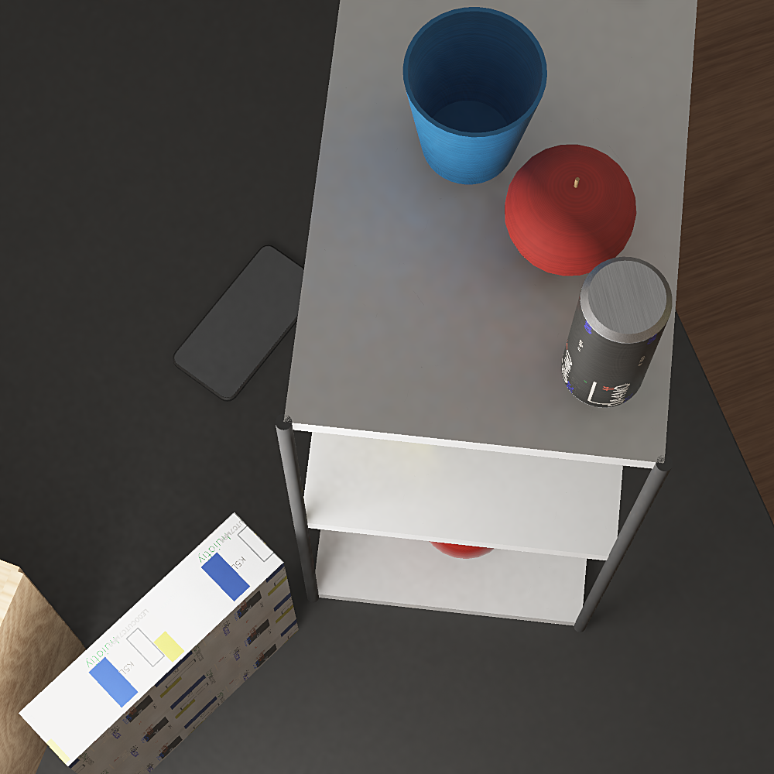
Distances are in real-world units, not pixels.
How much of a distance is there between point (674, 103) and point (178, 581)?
517mm

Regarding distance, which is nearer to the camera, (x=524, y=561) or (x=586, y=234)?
(x=586, y=234)

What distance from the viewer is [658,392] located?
1236 mm

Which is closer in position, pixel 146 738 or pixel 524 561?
pixel 146 738

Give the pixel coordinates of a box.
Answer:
(169, 658)

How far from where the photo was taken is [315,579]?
1672mm

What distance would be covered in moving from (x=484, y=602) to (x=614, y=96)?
588 mm

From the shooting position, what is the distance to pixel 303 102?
1.903 m

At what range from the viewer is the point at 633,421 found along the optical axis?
123.0 cm

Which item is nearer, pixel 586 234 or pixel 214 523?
pixel 586 234

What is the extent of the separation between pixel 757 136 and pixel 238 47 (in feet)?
3.708

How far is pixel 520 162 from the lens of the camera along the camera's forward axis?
50.58 inches

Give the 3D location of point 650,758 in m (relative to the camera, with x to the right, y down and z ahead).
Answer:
(0.233, 0.327, 1.710)

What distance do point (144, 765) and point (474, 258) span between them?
626 mm

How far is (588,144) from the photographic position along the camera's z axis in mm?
1289

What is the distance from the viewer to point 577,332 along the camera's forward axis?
1.148 m

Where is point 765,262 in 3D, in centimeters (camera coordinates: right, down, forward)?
(53.9, -17.7, 275.9)

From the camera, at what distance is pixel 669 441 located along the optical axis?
179.9cm

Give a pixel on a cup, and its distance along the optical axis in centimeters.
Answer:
[473,90], 128.3 centimeters
